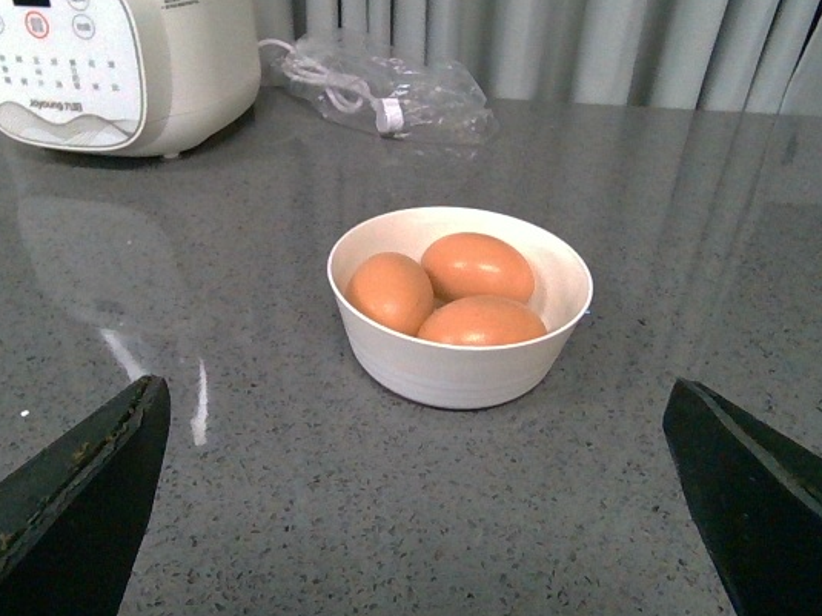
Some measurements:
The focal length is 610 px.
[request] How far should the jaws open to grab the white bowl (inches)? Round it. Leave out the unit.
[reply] 4
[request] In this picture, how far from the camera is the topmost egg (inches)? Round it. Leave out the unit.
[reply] 12
